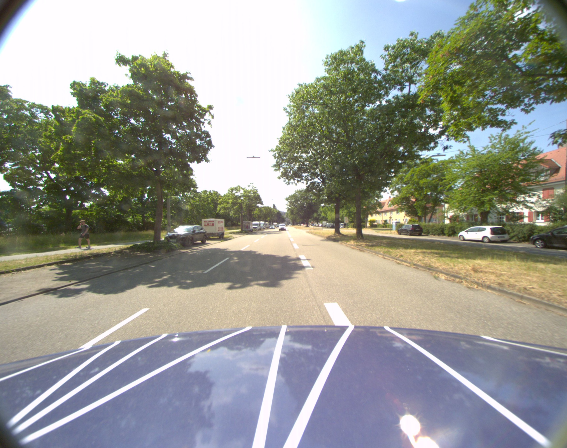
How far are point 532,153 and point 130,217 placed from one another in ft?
168

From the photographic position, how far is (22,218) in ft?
70.1

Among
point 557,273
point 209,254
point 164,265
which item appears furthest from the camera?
point 209,254

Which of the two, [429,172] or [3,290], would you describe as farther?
[429,172]

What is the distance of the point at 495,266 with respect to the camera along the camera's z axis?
20.3 ft

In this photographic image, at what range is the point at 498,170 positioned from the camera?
18.6 meters

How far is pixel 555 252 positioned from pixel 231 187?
3891 centimetres

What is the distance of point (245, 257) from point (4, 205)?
27.3 meters

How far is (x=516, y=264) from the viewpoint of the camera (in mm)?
6321

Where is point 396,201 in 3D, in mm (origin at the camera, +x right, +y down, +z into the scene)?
(21096, -4613, 37490)

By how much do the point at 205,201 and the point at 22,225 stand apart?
2959cm

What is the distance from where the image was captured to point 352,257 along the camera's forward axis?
974 cm

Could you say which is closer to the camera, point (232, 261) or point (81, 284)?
point (81, 284)

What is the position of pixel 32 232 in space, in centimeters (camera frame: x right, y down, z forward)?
(-2601, 64, 2051)

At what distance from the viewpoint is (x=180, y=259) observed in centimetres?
1071

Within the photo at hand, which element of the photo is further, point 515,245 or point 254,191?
point 254,191

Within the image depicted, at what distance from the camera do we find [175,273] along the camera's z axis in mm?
7303

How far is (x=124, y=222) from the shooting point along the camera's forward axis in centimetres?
2997

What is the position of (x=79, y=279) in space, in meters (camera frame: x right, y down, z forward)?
(-6.87, 1.78, 6.67)

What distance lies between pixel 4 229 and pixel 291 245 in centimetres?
2787

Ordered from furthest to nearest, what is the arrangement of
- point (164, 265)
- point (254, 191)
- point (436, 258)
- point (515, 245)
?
point (254, 191) > point (515, 245) > point (164, 265) > point (436, 258)

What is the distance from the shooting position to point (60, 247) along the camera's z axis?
13.3m

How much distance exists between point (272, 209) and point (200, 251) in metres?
63.4
